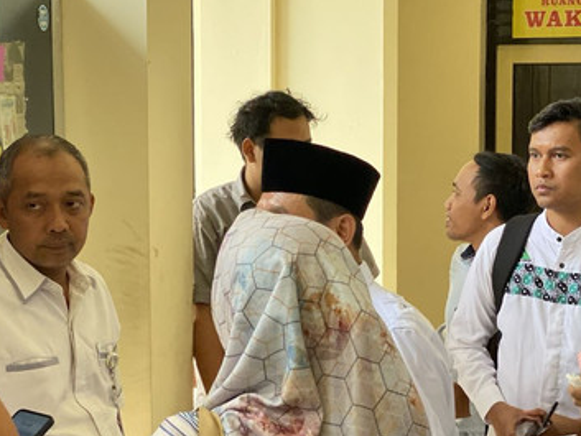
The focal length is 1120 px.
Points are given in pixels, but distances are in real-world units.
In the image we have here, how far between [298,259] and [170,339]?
1431 mm

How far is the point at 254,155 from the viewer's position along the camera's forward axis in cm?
349

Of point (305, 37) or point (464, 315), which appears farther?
point (305, 37)

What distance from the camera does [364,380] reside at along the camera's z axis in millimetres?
1753

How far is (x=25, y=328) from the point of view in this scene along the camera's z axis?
224 centimetres

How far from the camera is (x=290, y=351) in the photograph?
1.72 meters

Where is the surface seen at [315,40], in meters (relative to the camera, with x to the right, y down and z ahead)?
(0.12, -0.84, 5.30)

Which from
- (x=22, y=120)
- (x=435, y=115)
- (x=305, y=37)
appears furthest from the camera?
(x=435, y=115)

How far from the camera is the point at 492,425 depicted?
9.71 feet

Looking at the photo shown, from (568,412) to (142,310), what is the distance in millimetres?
1153

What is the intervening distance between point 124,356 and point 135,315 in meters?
0.11

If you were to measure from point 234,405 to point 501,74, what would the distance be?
5.82 metres

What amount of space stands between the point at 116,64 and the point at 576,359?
4.68ft

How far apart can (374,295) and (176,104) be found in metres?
0.90

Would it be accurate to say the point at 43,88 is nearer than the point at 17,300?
No

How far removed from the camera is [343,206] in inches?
81.4

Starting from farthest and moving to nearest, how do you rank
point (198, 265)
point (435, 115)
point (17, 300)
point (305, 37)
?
point (435, 115), point (305, 37), point (198, 265), point (17, 300)

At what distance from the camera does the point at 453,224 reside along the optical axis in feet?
11.6

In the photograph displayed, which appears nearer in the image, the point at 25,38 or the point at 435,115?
the point at 25,38

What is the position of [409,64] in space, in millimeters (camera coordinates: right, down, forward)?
(751, -970, 7085)

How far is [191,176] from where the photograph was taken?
10.8ft

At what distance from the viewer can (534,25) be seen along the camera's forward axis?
715cm

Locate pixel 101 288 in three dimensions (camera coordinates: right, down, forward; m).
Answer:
(-0.42, 0.16, 2.51)
